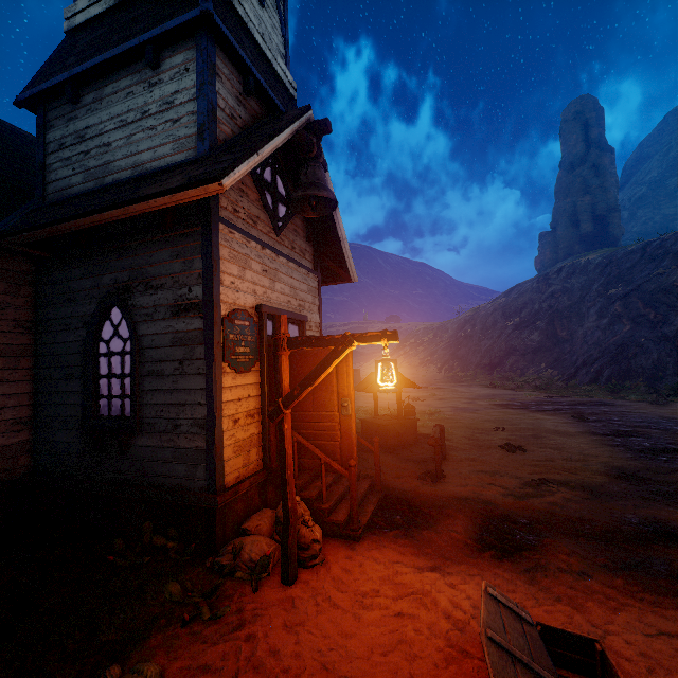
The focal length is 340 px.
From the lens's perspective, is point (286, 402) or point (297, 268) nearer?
point (286, 402)

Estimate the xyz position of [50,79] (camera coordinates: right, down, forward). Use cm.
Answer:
(-515, -462, 605)

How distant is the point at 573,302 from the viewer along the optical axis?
36.2m

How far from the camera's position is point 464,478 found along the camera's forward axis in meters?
7.64

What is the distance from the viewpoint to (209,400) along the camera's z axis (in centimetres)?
479

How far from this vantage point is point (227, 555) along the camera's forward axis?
4.51m

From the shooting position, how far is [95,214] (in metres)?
4.64

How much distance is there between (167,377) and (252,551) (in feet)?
8.93

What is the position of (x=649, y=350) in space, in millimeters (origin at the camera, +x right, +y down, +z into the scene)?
(20766, 743, 22641)

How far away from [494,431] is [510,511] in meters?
6.58

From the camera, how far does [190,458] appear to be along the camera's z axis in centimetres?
488

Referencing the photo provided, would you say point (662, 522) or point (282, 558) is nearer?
point (282, 558)

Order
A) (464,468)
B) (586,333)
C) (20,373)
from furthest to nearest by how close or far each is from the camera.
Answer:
(586,333) → (464,468) → (20,373)

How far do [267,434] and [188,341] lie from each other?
6.73ft

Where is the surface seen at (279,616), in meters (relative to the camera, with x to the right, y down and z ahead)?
(-0.65, 3.03, 3.71)

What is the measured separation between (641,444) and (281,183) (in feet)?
39.4

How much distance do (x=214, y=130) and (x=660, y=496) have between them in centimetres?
1000

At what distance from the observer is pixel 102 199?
499 centimetres

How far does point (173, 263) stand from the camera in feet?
17.0

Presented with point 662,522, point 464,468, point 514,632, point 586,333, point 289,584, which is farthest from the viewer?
point 586,333

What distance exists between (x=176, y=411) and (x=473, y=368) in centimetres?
3821

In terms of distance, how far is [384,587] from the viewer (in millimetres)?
4098
